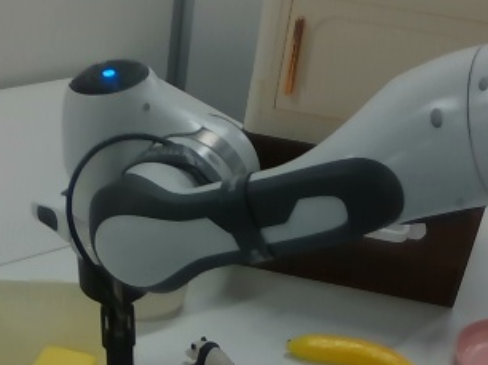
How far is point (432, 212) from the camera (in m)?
0.69
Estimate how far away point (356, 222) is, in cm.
67.7
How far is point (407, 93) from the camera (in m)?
0.67
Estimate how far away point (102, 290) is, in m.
0.94
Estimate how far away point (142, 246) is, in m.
0.74
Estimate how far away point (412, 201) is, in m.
0.67
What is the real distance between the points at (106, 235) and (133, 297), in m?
0.20
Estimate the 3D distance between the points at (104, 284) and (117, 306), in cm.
3.0
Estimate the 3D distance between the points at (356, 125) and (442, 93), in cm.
6.1
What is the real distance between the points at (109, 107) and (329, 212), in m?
0.22
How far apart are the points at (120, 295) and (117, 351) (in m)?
0.06
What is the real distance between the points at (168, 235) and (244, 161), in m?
0.12
